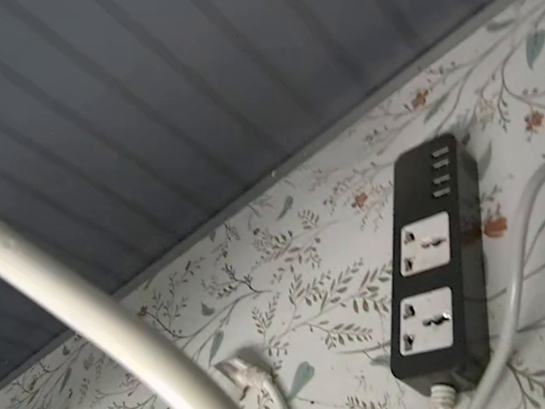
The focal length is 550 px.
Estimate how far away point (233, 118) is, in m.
0.54
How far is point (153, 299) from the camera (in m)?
0.60
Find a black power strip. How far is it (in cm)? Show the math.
Pixel: (439, 257)
Opposite edges: (439, 135), (439, 383)
Size in pixels = 383 - 135 = 248 px
Physical size: about 15.8 cm
Depth = focal length * physical size / size in pixels = 550 * 15.8 / 248 = 35.0 cm
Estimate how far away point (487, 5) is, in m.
0.46
